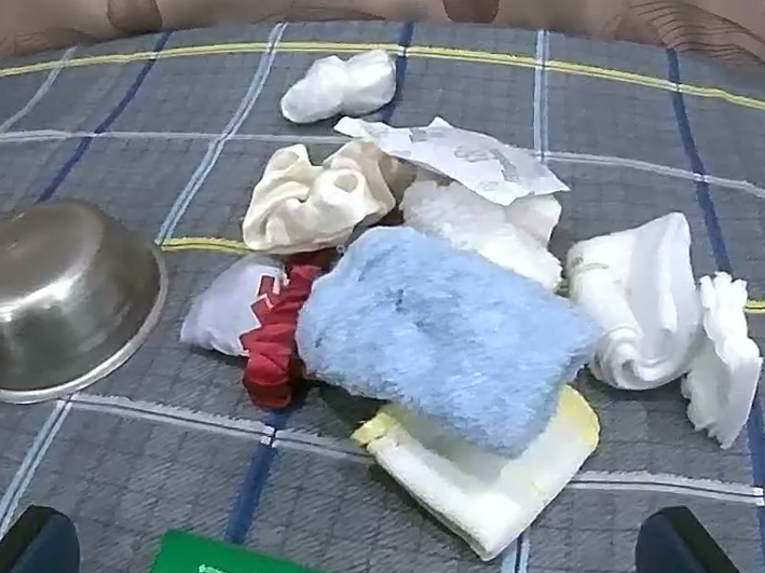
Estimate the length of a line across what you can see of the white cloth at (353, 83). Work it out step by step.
Physical span ≈ 7.5 cm
Edges: (283, 95), (395, 77)
Span in pixels = √((395 − 283)² + (95 − 77)²) = 113 px
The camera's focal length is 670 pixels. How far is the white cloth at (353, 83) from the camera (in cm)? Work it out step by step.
Distance from the camera = focal length × physical span / span in pixels = 670 × 7.5 / 113 = 44.5 cm
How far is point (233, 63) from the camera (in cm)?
48.4
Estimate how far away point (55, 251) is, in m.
0.298
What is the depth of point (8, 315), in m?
0.280
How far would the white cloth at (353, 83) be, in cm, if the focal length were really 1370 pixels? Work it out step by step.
Distance from the camera = focal length × physical span / span in pixels = 1370 × 7.5 / 113 = 90.9 cm
